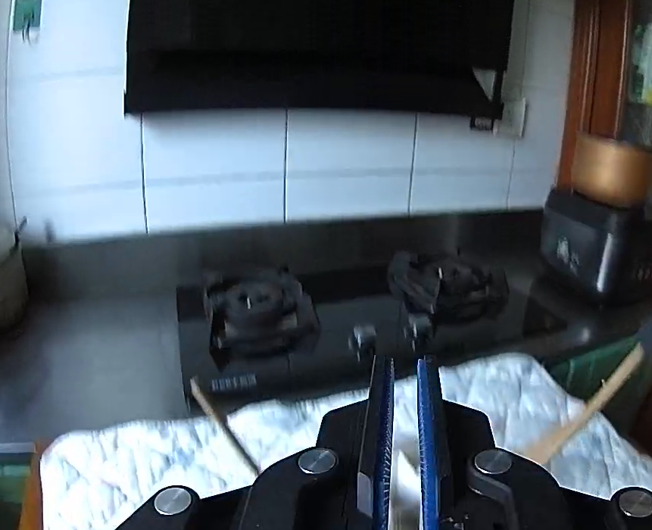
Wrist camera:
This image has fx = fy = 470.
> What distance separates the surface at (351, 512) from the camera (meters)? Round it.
0.07 meters
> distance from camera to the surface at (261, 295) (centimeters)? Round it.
89 centimeters
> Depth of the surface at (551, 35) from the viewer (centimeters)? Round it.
113 centimeters
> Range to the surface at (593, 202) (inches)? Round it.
36 inches
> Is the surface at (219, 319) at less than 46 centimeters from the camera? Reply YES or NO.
NO
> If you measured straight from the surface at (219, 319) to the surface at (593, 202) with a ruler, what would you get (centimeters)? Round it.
83 centimeters
